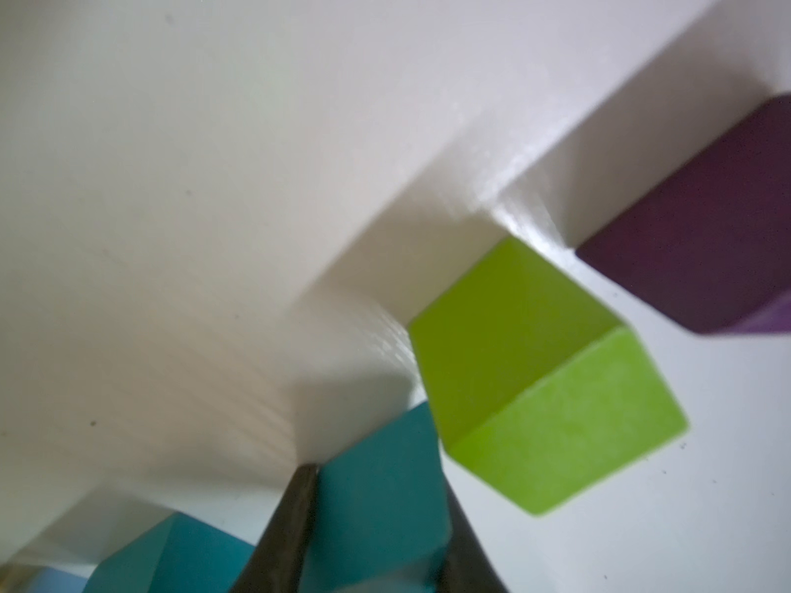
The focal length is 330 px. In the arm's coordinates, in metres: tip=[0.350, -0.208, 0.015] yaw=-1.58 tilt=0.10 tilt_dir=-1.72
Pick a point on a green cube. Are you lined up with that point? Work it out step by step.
Green cube: at (548, 380)
Going straight down, the gripper lands at: (368, 471)
Gap right in the picture ≈ 0.022 m
Gap up in the picture ≈ 0.058 m
Picture right, in the arm's axes = (cos(yaw), sin(yaw)) = (cos(-1.58), sin(-1.58)) = (-0.009, -1.000)
Picture up, in the arm's axes = (-sin(yaw), cos(yaw)) = (1.000, -0.009)
Move = gap right * picture right + gap up * picture up = 0.022 * (-0.009, -1.000) + 0.058 * (1.000, -0.009) = (0.058, -0.023) m
Target = tip + move = (0.350, -0.208) + (0.058, -0.023) = (0.408, -0.231) m
Distance to move = sqrt(0.058^2 + (-0.023)^2) = 0.062 m
Lined up (within 0.02 m)? 0.062 >= 0.02, so no
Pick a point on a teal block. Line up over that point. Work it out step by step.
Teal block: at (379, 513)
Going straight down, the gripper lands at: (368, 471)
Gap right in the picture ≈ 0.001 m
Gap up in the picture ≈ 0.017 m, after correcting for the viewing angle (in raw pixels, the point is below the landing spot)
Picture right, in the arm's axes = (cos(yaw), sin(yaw)) = (cos(-1.58), sin(-1.58)) = (-0.009, -1.000)
Picture up, in the arm's axes = (-sin(yaw), cos(yaw)) = (1.000, -0.009)
Move = gap right * picture right + gap up * picture up = 0.001 * (-0.009, -1.000) + 0.017 * (1.000, -0.009) = (0.017, -0.001) m
Target = tip + move = (0.350, -0.208) + (0.017, -0.001) = (0.367, -0.209) m
Distance to move = sqrt(0.017^2 + (-0.001)^2) = 0.017 m
Lined up before moving (within 0.02 m)? 0.017 < 0.02, so yes
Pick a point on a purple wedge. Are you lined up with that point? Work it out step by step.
Purple wedge: at (737, 217)
Going straight down, the gripper lands at: (368, 471)
Gap right in the picture ≈ 0.055 m
Gap up in the picture ≈ 0.075 m
Picture right, in the arm's axes = (cos(yaw), sin(yaw)) = (cos(-1.58), sin(-1.58)) = (-0.009, -1.000)
Picture up, in the arm's axes = (-sin(yaw), cos(yaw)) = (1.000, -0.009)
Move = gap right * picture right + gap up * picture up = 0.055 * (-0.009, -1.000) + 0.075 * (1.000, -0.009) = (0.075, -0.056) m
Target = tip + move = (0.350, -0.208) + (0.075, -0.056) = (0.425, -0.264) m
Distance to move = sqrt(0.075^2 + (-0.056)^2) = 0.094 m
Lined up (within 0.02 m)? 0.094 >= 0.02, so no
